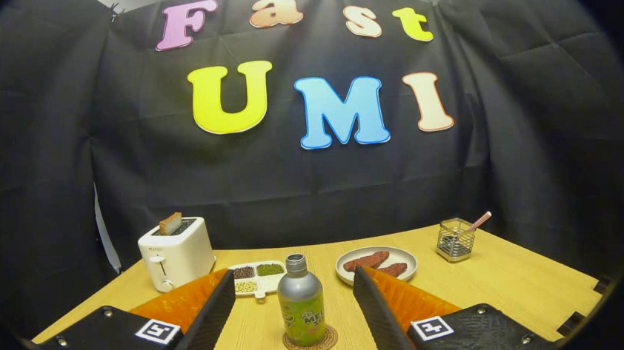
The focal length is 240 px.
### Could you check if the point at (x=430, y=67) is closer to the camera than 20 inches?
nope

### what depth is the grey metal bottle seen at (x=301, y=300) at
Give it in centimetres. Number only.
24.9

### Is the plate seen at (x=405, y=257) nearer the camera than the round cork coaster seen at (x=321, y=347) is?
nope

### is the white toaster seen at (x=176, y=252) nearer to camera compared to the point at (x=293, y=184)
yep

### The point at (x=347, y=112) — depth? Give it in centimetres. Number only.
83.1

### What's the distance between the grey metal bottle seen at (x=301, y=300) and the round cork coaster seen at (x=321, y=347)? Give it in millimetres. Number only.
134

